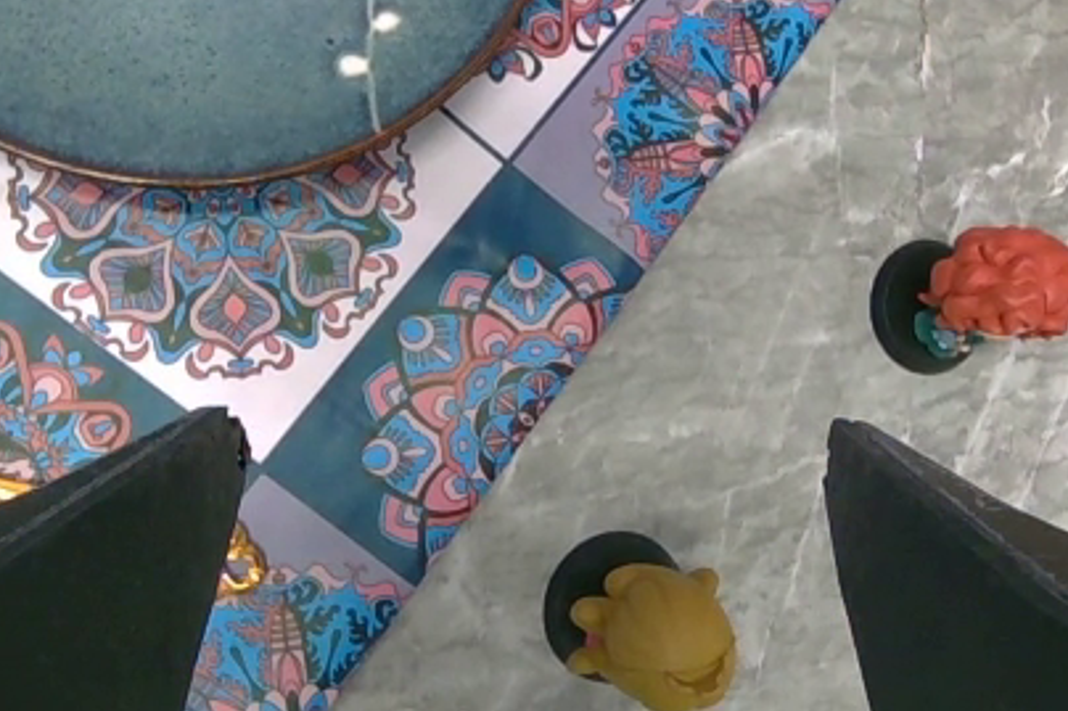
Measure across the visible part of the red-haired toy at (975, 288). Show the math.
Real size ≈ 3.2 cm
Opposite edges: (960, 239), (990, 337)
Size in pixels = sqrt((990 - 960)^2 + (337 - 239)^2) = 102 px
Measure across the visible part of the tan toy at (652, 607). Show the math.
Real size ≈ 3.8 cm
Opposite edges: (614, 687), (674, 563)
Size in pixels = sqrt((674 - 614)^2 + (687 - 563)^2) = 138 px
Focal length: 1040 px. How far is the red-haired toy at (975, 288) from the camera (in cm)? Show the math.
Distance from the camera = focal length * real size / size in pixels = 1040 * 3.2 / 102 = 32.6 cm
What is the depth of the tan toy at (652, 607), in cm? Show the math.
Distance from the camera = focal length * real size / size in pixels = 1040 * 3.8 / 138 = 28.6 cm
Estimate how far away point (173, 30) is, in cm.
28.3
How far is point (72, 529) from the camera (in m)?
0.099
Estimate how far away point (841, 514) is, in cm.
14.0
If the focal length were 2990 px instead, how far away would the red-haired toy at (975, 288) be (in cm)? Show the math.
Distance from the camera = focal length * real size / size in pixels = 2990 * 3.2 / 102 = 93.8 cm
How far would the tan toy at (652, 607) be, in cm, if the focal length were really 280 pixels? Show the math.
Distance from the camera = focal length * real size / size in pixels = 280 * 3.8 / 138 = 7.7 cm
